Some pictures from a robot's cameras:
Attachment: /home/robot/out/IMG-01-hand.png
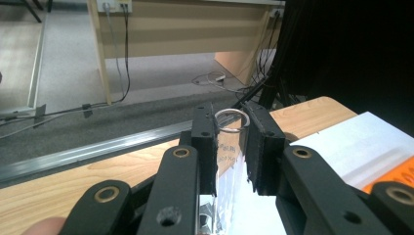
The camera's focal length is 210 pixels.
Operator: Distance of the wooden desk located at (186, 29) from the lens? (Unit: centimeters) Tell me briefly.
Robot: The camera is 141 cm from the wooden desk located at (186, 29).
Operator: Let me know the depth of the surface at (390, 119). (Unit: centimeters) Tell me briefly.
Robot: Its depth is about 97 cm.
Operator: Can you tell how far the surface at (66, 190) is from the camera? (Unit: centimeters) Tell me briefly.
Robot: 27 cm.
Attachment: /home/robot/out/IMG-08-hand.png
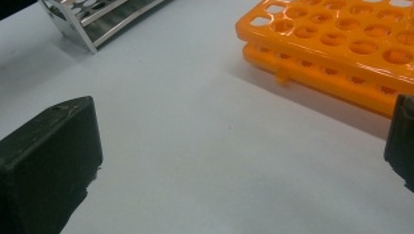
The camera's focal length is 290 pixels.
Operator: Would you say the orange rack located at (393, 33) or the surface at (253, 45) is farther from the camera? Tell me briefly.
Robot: It's the surface at (253, 45).
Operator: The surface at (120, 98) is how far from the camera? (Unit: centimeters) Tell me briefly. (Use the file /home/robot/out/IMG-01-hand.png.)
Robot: Close to 155 cm.
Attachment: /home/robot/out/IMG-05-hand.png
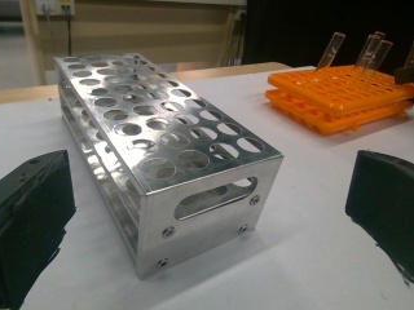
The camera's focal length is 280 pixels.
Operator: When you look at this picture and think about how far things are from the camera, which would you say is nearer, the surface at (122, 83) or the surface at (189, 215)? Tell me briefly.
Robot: the surface at (189, 215)
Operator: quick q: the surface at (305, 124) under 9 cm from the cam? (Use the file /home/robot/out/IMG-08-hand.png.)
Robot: No
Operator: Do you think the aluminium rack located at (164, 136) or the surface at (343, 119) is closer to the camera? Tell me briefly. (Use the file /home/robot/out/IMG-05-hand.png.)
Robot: Should be the aluminium rack located at (164, 136).
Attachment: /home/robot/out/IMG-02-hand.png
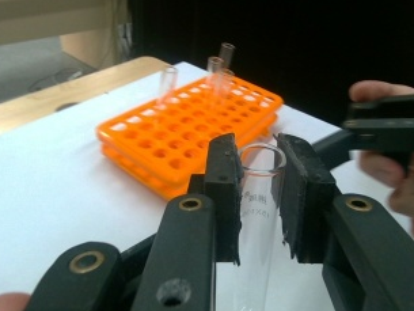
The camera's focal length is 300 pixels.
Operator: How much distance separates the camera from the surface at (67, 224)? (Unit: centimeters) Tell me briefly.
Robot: Roughly 29 cm from the viewpoint.
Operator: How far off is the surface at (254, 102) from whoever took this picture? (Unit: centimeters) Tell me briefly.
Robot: Around 41 cm.
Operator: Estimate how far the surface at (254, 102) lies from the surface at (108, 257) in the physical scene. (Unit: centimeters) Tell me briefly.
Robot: Roughly 38 cm in a straight line.
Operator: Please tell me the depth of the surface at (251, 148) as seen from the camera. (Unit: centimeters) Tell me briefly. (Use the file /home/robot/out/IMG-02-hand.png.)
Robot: Looks like 10 cm.
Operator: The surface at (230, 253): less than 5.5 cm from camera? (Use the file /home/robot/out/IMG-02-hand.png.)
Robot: No
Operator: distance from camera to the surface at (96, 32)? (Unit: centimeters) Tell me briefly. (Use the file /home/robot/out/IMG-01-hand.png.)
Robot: Approximately 118 cm.
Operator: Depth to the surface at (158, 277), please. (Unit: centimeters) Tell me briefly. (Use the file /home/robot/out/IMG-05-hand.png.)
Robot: Approximately 18 cm.
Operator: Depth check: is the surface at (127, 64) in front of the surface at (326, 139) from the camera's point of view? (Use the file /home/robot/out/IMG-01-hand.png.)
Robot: No
